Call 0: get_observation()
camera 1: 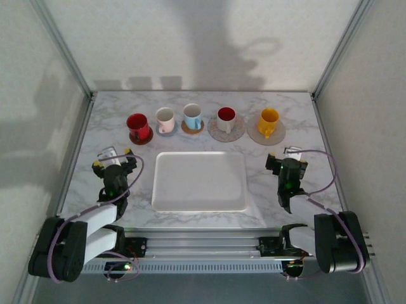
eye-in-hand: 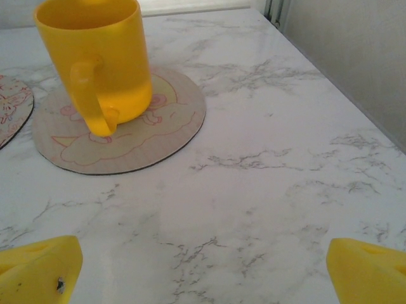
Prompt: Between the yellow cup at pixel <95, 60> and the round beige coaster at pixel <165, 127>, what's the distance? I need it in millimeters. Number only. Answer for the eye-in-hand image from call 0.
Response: 93

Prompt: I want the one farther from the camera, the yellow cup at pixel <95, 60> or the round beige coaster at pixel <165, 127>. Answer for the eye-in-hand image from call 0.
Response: round beige coaster

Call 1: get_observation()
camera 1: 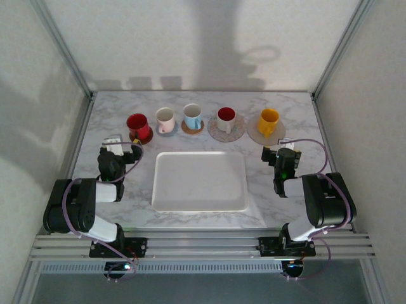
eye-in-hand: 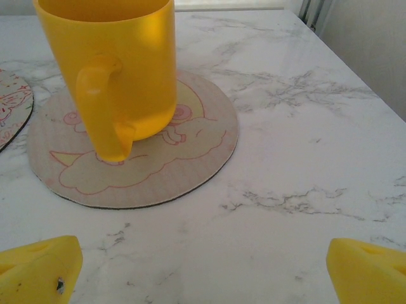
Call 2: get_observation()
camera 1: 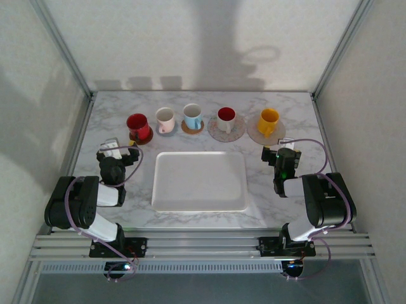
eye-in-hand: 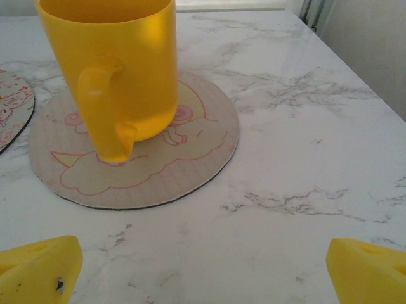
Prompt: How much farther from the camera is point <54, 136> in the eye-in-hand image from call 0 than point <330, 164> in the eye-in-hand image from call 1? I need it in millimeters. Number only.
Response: 38

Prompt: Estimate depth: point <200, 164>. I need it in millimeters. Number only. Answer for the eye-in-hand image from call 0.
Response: 225

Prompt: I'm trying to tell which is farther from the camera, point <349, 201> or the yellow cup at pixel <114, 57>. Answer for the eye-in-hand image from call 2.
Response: point <349, 201>

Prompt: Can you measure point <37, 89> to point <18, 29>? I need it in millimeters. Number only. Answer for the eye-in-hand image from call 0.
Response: 183

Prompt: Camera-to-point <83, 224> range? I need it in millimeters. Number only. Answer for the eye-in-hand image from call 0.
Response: 186

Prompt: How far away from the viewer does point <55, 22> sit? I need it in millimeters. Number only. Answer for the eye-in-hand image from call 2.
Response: 125

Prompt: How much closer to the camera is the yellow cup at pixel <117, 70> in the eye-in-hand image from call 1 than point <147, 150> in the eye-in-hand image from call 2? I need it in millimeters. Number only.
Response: 64

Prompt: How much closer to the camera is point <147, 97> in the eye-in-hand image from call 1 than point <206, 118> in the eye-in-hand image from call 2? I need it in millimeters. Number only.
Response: 63

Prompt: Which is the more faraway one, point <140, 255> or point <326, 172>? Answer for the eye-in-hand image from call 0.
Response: point <326, 172>

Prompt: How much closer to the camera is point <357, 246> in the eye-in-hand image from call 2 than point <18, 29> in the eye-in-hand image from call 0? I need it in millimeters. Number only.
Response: 312

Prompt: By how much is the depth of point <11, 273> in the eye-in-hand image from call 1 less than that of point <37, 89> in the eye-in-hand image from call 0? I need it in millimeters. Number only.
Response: 231

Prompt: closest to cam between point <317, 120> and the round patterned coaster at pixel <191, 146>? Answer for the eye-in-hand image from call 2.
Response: round patterned coaster at pixel <191, 146>

